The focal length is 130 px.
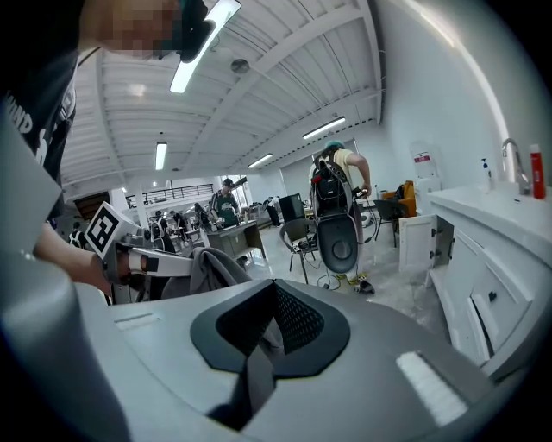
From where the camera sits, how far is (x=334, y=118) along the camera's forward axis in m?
2.97

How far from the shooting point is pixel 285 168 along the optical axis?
175.24 inches

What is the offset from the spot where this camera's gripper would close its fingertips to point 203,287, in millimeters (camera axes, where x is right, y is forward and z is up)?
(-92, 42, -43)

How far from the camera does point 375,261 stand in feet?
4.27

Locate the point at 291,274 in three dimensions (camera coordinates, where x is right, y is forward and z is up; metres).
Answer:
(0.188, 1.611, -0.766)

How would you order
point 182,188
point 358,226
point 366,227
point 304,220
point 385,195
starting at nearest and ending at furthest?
point 358,226, point 304,220, point 366,227, point 385,195, point 182,188

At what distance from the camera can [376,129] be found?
308.3 cm

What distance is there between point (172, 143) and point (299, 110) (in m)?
2.98

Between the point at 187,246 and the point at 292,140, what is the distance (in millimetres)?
4795

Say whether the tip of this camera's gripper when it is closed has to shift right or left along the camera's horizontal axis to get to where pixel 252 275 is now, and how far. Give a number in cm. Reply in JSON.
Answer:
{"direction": "left", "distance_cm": 35.6}

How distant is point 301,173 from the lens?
4389 millimetres

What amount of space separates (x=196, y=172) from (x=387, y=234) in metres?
5.27

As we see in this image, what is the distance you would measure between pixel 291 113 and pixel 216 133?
5.874 ft

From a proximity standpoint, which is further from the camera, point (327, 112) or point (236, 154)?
point (236, 154)

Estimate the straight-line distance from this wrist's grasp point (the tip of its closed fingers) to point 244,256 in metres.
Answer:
2.51

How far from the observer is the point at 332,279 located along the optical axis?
1280 mm

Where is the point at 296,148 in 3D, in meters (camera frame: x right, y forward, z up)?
(0.677, 4.187, 2.373)

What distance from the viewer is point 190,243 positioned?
3.68 metres

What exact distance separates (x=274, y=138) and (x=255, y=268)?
343.7cm

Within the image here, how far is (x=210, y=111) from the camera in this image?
1.83m

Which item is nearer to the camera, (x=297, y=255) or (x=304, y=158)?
(x=297, y=255)

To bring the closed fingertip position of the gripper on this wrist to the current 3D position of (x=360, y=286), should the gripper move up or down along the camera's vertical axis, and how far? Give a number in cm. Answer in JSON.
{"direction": "down", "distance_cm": 56.4}

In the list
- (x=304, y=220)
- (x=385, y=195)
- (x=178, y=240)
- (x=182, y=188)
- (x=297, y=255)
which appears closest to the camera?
(x=304, y=220)

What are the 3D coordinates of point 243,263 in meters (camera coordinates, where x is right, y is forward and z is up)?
(-0.603, 2.256, -0.863)

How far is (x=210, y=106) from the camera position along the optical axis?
5.627ft

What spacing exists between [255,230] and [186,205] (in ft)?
11.04

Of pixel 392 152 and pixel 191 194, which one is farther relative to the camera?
pixel 191 194
